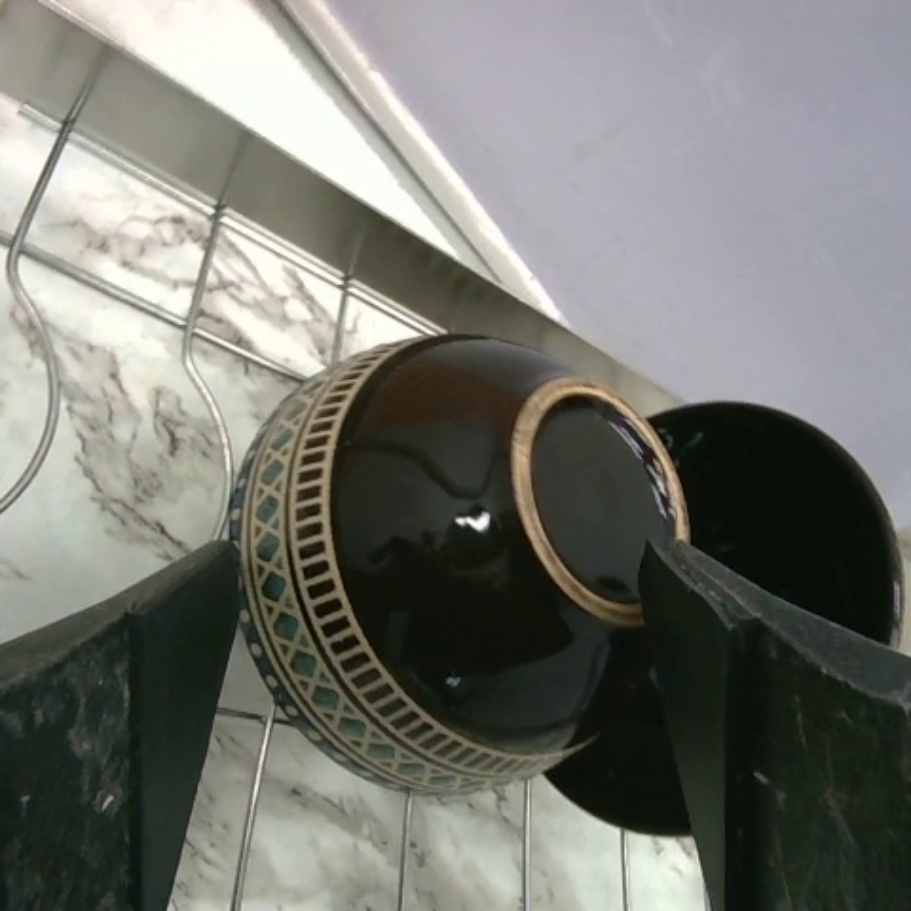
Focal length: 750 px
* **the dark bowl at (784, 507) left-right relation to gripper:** right
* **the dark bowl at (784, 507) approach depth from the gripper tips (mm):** 28
